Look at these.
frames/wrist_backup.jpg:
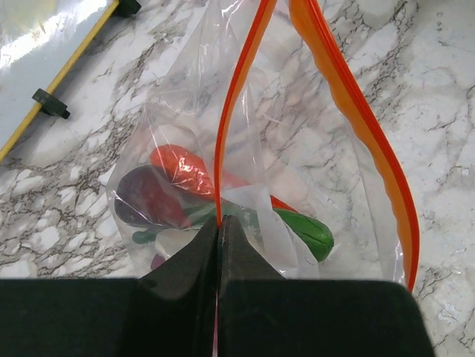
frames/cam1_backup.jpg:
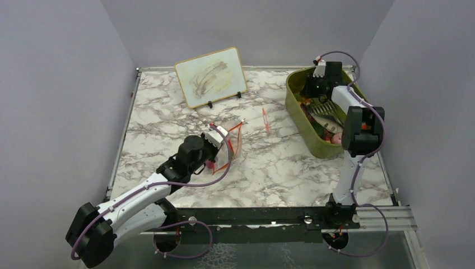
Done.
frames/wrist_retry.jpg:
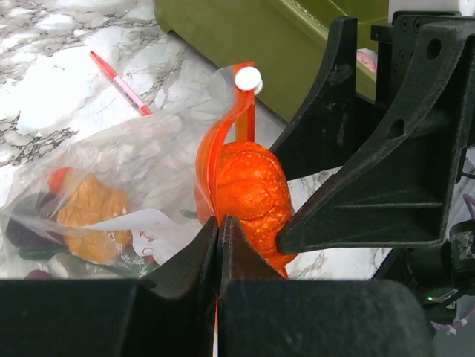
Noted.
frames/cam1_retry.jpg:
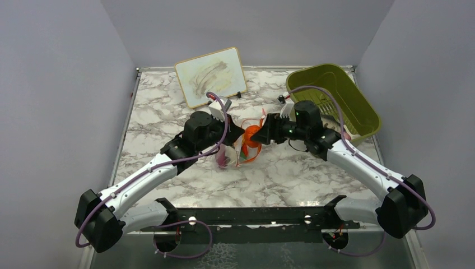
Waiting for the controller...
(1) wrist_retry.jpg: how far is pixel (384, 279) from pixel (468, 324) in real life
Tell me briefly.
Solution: Close to 17.9 cm.
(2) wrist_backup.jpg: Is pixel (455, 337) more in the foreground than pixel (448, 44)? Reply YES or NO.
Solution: YES
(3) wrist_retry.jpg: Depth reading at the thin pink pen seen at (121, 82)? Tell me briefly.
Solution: The thin pink pen seen at (121, 82) sits about 39.1 cm away.
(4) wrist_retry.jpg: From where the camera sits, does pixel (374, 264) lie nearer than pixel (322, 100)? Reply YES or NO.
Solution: NO
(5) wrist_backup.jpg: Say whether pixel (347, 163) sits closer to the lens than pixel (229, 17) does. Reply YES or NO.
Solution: YES
